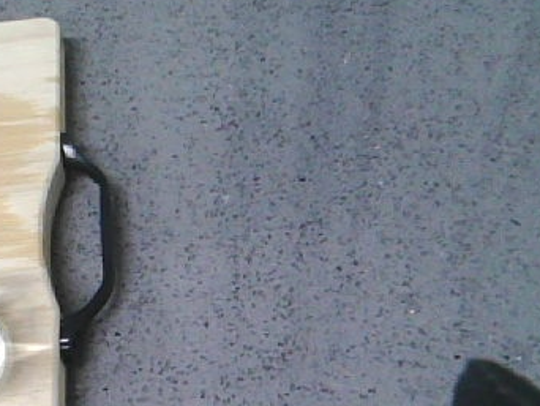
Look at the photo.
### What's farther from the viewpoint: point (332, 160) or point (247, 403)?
point (332, 160)

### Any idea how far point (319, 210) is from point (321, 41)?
~4.4 inches

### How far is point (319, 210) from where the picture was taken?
~13.2 inches

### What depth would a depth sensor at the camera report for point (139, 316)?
~11.9 inches

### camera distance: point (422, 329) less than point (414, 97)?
yes

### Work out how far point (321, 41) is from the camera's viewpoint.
~16.0 inches

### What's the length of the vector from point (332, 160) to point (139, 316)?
~4.5 inches

